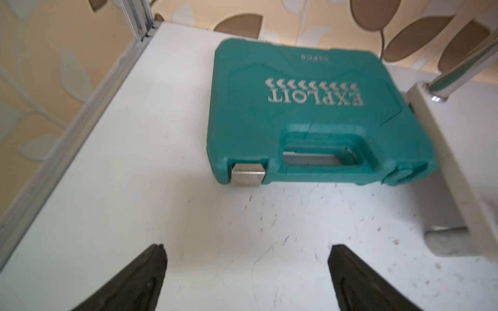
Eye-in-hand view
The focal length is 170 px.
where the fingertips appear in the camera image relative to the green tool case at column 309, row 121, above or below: below
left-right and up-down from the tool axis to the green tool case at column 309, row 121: right by 2.6 in, up by 1.3 in
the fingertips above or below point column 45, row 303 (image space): above
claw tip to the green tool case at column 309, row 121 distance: 5.5 in
